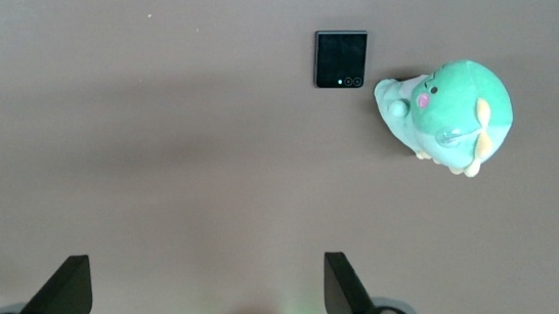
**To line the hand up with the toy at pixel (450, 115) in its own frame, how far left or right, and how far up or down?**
25.0 cm right / 3.1 cm up

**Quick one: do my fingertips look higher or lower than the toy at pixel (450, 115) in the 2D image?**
lower

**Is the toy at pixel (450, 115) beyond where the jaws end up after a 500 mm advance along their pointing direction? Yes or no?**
no

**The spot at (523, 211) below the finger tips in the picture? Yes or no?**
no

